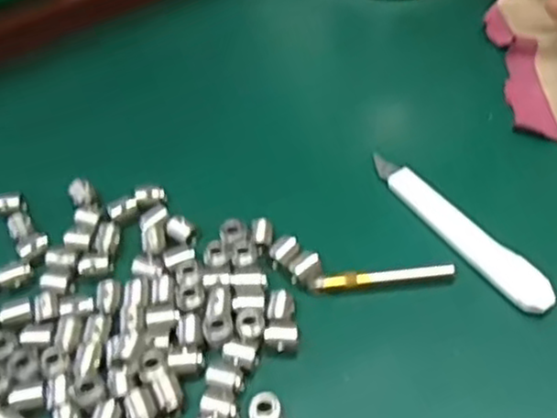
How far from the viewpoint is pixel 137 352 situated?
369 millimetres

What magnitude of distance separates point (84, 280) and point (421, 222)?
20.7cm

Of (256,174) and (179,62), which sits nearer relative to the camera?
(256,174)

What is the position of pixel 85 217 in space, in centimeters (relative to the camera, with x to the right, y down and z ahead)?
(-12.0, 0.5, 44.4)

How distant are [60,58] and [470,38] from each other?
33.5cm

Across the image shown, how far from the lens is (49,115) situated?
0.561 m

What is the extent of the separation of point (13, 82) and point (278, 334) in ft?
1.088

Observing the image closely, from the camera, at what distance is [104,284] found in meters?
0.412

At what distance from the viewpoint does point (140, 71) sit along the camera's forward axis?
0.598 meters

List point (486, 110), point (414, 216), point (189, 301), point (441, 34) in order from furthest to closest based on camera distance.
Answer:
point (441, 34) → point (486, 110) → point (414, 216) → point (189, 301)

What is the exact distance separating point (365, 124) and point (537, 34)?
0.145m

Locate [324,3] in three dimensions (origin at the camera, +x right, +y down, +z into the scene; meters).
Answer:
(0.040, -0.178, 0.623)

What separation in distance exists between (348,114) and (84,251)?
0.233 meters

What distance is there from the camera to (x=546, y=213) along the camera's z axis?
43.2 centimetres

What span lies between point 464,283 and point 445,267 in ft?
0.046

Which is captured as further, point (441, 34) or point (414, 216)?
point (441, 34)

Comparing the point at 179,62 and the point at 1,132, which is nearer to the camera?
the point at 1,132

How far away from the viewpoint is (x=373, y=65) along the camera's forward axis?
1.904 ft

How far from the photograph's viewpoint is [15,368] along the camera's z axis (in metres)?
0.375

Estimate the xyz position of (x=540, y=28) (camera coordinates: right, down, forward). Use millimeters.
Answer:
(196, -135, 540)

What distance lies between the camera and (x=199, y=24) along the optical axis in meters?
0.631

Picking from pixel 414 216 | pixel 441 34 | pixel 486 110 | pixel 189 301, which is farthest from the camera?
pixel 441 34

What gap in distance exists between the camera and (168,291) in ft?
1.329
